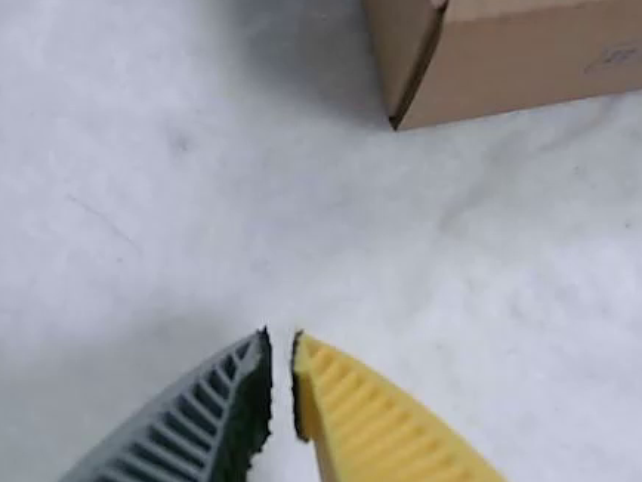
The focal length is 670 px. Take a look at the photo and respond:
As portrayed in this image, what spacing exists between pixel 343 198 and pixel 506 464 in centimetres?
6.8

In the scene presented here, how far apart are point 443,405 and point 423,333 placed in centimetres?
1.6

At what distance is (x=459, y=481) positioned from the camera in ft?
0.300

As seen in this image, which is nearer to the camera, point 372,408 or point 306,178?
point 372,408

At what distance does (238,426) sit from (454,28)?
0.070 meters

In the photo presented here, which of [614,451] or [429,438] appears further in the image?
[614,451]

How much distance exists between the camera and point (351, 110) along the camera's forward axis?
156 mm

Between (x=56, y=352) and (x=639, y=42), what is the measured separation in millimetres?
133

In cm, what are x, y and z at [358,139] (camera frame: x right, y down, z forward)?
(0.9, -2.4, 15.5)

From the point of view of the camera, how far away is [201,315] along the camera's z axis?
0.147 metres

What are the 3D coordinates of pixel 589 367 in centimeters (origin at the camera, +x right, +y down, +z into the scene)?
(6.0, 2.8, 15.0)

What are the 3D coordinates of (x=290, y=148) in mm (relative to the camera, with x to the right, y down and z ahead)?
(-7, -21, 154)

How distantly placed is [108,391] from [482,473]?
3.31 inches

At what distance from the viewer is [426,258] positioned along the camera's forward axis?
152 mm

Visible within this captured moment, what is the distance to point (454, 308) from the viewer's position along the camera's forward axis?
150 millimetres

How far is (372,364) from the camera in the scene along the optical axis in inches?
5.81

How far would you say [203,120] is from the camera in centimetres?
15.4

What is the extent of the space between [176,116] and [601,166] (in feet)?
0.328

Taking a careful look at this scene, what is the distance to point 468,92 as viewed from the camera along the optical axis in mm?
136

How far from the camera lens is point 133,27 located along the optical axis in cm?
15.6

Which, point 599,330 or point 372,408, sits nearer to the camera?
point 372,408
